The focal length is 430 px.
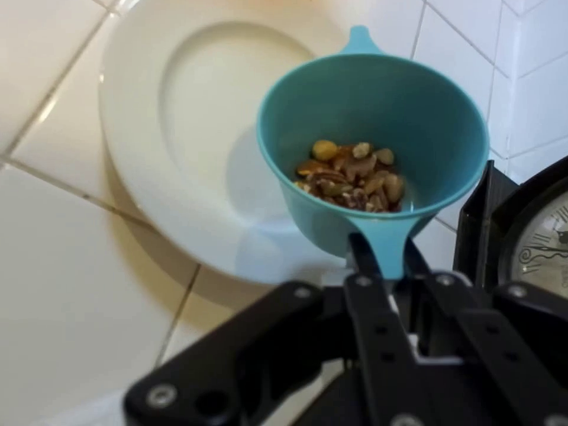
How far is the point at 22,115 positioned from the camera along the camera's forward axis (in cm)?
23.4

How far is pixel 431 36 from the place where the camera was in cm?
44.2

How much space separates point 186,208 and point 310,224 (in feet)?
0.31

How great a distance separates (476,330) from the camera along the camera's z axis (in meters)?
0.10

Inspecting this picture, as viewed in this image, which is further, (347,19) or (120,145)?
(347,19)

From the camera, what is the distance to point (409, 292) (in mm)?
140

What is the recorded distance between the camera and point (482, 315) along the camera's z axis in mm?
102

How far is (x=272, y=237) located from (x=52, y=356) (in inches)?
5.16

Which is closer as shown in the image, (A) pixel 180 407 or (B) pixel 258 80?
(A) pixel 180 407

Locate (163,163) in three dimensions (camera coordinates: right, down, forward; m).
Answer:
(-0.068, -0.028, 0.248)

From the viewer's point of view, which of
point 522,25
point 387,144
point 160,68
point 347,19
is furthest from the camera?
point 522,25

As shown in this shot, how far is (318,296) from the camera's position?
0.12 m

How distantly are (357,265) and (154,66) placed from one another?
0.19 metres

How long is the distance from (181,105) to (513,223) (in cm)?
26.7

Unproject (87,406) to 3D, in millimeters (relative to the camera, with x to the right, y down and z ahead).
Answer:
(-94, 93, 214)

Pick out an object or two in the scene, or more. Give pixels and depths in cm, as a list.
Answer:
- light-blue cup (391, 100): 21.3 cm
- plate (207, 89): 28.4 cm

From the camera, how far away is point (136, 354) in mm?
234

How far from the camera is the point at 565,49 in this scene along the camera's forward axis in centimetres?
44.7
